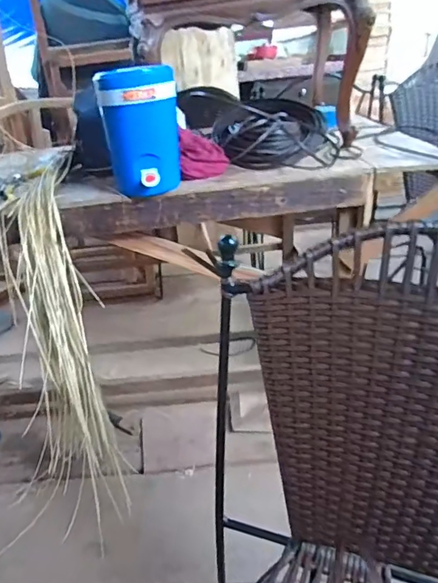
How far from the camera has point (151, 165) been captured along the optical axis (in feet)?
3.437

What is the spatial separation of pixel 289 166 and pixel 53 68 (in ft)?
5.622

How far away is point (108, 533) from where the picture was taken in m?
1.134

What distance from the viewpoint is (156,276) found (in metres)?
2.194

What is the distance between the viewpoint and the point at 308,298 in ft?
1.822

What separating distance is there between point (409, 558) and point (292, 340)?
1.029 ft

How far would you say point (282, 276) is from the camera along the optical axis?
1.825ft

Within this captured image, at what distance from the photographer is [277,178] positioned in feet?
3.631

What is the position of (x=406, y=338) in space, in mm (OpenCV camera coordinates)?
(196, 50, 539)

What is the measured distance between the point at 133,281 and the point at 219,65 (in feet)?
3.875

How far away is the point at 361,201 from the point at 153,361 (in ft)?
3.070

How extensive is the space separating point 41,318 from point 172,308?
3.834 feet

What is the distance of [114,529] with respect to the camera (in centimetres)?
114.3

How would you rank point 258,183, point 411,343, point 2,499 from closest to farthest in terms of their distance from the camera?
point 411,343 < point 258,183 < point 2,499

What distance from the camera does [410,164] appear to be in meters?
1.134

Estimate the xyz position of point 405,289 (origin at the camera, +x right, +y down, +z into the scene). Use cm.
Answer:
(19.4, -0.3, 53.3)

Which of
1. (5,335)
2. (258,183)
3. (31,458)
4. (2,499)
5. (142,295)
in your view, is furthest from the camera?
(142,295)

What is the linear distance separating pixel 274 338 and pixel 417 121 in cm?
134.8

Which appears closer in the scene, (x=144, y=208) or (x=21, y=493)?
(x=144, y=208)

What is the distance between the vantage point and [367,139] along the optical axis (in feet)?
4.450

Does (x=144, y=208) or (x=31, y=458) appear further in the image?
(x=31, y=458)

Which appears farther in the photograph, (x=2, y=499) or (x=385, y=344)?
(x=2, y=499)

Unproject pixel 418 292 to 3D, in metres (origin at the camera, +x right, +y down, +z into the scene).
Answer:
(0.207, 0.000, 0.532)
